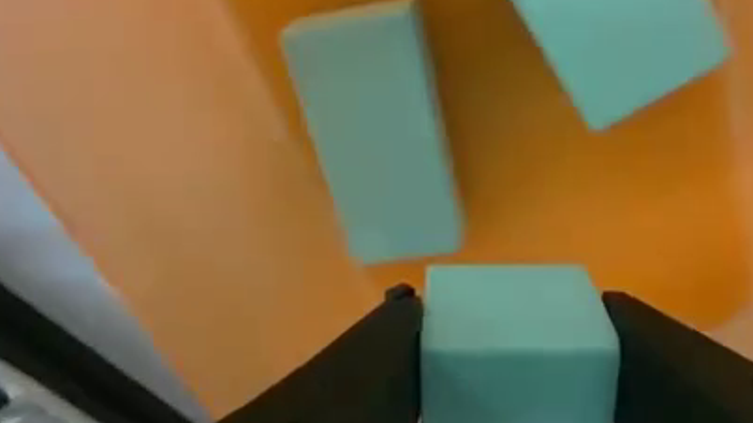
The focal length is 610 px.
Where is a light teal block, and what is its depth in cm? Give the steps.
Position in the image: (517, 335)
Edge pixels: (422, 379), (617, 379)
Size in the image = 617 - 422 = 195 px
Actual size ≈ 2.8 cm
Distance from the camera = focal length × actual size / size in the image = 610 × 2.8 / 195 = 8.8 cm
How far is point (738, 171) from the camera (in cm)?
15.8
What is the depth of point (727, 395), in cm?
6.7
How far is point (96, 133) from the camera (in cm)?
16.0
